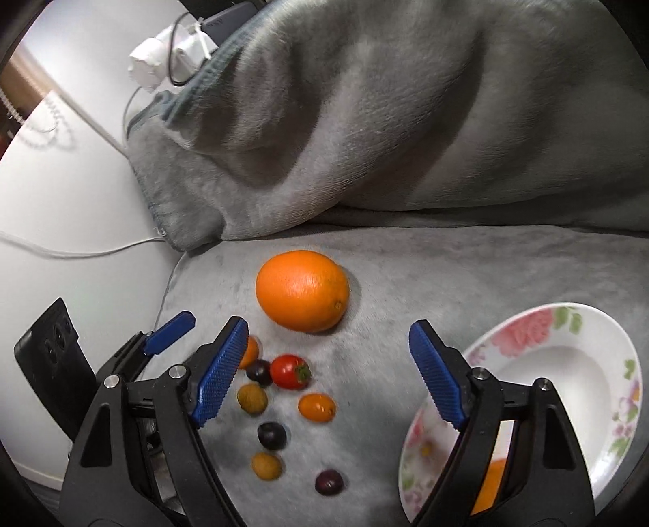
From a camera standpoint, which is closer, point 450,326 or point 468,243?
point 450,326

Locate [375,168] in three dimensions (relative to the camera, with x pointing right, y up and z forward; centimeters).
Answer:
(3.2, 5.8, 15.6)

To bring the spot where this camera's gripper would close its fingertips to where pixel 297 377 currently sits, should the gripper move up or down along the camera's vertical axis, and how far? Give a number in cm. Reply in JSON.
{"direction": "down", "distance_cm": 5.6}

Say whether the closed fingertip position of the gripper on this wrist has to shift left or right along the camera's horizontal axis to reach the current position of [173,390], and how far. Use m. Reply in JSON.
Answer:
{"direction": "left", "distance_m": 0.052}

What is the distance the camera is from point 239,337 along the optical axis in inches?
4.09

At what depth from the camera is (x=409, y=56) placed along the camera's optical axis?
0.284 feet

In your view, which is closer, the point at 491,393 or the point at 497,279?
the point at 491,393

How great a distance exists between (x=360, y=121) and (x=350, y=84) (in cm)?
2.4

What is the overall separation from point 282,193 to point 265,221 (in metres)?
0.04

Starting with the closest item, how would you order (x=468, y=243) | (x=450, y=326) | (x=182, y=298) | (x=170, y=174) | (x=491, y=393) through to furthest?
(x=491, y=393)
(x=450, y=326)
(x=468, y=243)
(x=170, y=174)
(x=182, y=298)

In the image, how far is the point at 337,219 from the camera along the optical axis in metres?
0.25

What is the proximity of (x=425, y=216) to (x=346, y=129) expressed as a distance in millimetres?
108

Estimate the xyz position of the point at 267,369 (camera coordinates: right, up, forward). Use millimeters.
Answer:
(-52, -100, 201)

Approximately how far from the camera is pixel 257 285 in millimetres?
194

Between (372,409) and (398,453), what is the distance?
41 millimetres

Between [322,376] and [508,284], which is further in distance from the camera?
[322,376]

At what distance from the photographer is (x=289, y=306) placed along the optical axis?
0.17 m

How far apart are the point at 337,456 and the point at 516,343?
0.15 m

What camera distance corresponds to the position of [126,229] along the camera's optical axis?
0.969 ft

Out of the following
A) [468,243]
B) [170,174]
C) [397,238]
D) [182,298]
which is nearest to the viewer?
[468,243]

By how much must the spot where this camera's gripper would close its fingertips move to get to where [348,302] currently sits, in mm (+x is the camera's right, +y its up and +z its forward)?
(16, 1, 61)

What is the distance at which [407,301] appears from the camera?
184mm

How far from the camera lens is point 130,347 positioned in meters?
0.17

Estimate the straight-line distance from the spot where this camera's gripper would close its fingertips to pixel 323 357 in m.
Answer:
0.08

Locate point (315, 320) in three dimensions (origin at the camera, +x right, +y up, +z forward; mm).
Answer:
(-8, -45, 173)

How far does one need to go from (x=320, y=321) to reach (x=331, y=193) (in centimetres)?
9.5

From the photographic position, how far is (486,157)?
116 millimetres
